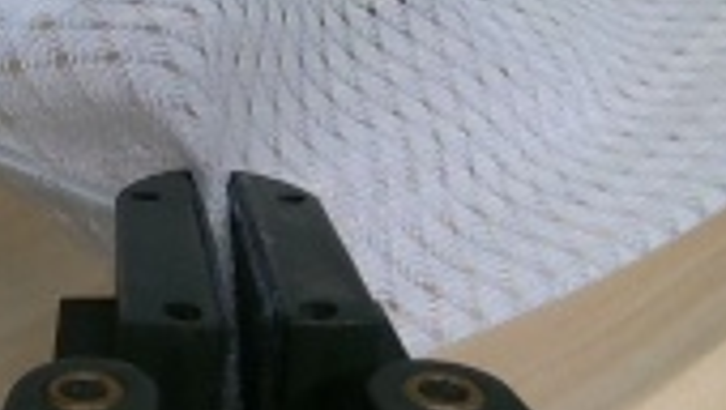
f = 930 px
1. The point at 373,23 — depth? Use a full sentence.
The distance from the camera to the point at 373,23 is 17.6 centimetres.
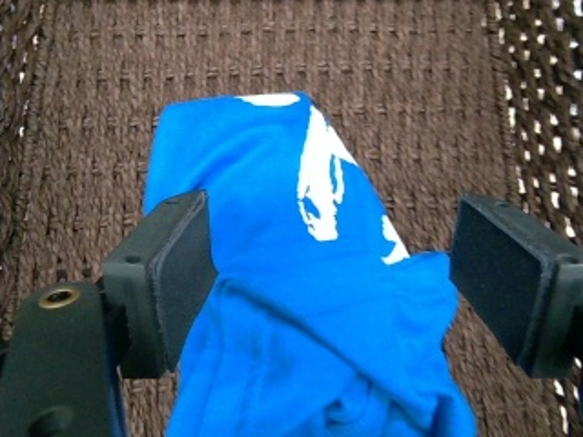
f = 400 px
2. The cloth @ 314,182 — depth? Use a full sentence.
The distance from the camera to the cloth @ 314,182 is 16.0 centimetres.
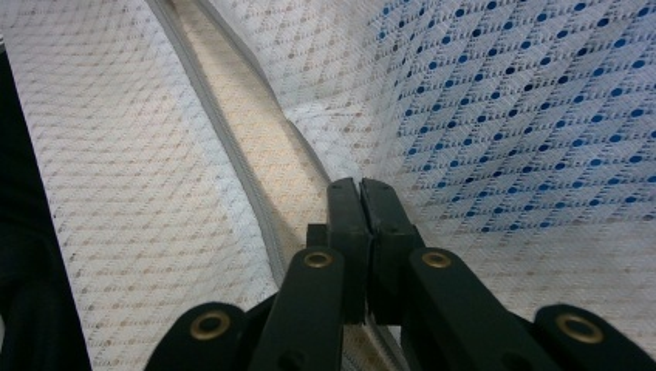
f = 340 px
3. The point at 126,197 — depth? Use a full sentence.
The distance from the camera to the point at 126,197 is 13.4 centimetres.
